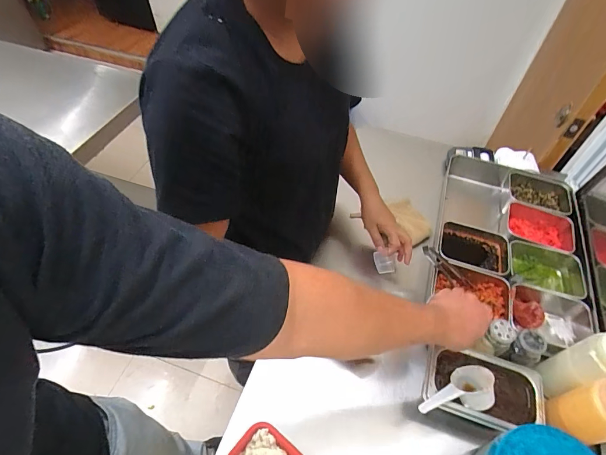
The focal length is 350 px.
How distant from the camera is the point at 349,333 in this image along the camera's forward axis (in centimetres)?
34.9

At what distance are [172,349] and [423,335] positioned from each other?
29.9cm

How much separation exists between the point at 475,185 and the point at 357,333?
0.698 metres

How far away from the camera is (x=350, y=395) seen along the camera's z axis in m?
1.004

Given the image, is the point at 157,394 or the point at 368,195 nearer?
the point at 368,195

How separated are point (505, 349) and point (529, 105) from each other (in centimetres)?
136.9

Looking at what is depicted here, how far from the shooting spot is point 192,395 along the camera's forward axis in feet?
4.283

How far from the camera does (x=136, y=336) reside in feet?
0.726

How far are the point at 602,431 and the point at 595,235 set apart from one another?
42.9 centimetres

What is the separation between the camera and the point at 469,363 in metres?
0.565

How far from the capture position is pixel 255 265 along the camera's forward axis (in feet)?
0.945

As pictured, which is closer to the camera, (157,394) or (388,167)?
(388,167)

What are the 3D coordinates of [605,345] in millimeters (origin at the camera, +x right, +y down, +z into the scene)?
(409, 159, 474)

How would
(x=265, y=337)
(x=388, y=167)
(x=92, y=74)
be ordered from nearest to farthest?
(x=265, y=337), (x=388, y=167), (x=92, y=74)

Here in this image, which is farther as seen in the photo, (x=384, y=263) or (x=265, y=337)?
(x=384, y=263)

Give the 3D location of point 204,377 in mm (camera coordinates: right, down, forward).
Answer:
(-374, 568, 1330)

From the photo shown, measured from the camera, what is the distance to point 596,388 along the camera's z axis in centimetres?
45.7

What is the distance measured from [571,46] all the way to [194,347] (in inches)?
63.02

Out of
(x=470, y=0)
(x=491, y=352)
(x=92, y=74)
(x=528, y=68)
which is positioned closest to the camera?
(x=491, y=352)

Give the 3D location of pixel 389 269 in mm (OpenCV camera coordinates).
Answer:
(166, 81, 673)

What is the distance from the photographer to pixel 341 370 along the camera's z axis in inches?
40.14

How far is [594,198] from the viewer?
2.542 feet

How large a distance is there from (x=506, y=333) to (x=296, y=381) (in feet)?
1.374
